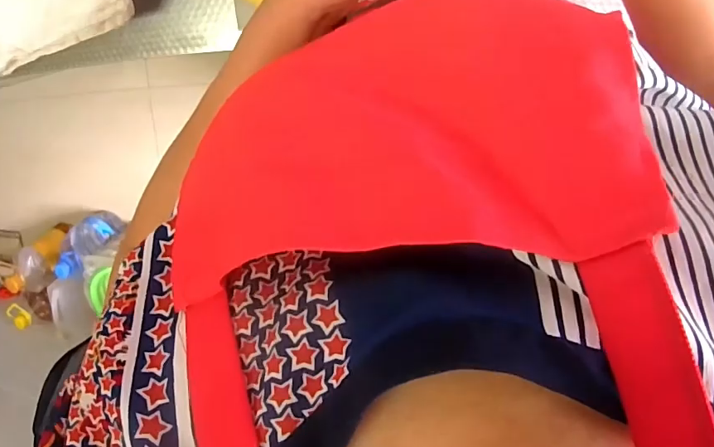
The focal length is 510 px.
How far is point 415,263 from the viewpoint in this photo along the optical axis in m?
0.16

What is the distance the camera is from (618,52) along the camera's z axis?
18.3cm

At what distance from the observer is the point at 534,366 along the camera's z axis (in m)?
0.13

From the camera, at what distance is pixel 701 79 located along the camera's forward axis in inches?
10.51

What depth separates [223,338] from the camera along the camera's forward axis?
6.86 inches

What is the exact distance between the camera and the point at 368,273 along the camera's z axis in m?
0.17

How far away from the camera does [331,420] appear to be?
0.476ft

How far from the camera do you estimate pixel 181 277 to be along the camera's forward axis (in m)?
0.20

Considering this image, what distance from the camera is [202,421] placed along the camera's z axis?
161 millimetres

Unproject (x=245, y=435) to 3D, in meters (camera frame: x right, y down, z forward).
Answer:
(-0.035, 0.069, 0.152)
